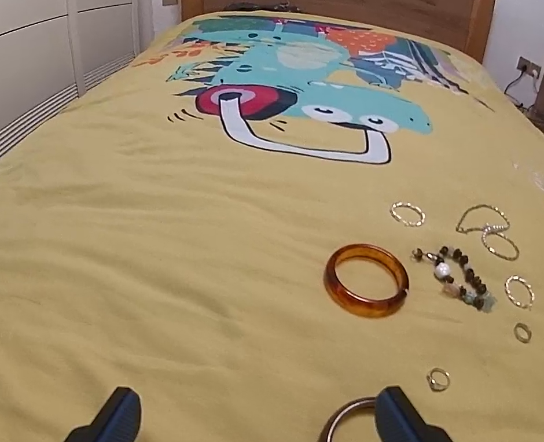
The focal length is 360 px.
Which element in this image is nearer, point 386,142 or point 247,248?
point 247,248

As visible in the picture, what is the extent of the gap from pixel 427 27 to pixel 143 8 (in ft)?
4.86

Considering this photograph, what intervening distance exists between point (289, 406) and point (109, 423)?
161 millimetres

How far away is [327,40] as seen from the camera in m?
1.26

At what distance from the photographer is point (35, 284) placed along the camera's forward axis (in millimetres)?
284

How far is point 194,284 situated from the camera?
29.0 cm

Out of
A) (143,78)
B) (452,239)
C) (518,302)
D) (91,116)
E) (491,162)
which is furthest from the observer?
(143,78)

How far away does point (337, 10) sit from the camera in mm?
1543

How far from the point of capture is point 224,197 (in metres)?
0.39

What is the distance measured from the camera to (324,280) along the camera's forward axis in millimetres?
301

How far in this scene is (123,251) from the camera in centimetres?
32.0

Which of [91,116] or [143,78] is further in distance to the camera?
[143,78]

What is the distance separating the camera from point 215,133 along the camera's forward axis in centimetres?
52.6

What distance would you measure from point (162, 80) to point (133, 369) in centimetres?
73.6

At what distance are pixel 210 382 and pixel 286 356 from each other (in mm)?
58

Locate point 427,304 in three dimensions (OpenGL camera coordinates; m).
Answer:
(0.139, -0.068, -0.288)

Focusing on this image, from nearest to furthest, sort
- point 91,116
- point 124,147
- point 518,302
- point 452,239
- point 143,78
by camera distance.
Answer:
1. point 518,302
2. point 452,239
3. point 124,147
4. point 91,116
5. point 143,78

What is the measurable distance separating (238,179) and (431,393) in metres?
0.31

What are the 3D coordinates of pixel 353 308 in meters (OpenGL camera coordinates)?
(0.066, -0.069, -0.276)

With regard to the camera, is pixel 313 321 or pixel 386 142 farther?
pixel 386 142

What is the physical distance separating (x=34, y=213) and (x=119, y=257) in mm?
172

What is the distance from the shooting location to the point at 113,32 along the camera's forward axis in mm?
1433

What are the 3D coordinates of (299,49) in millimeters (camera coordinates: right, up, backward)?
(97, 601, -1131)
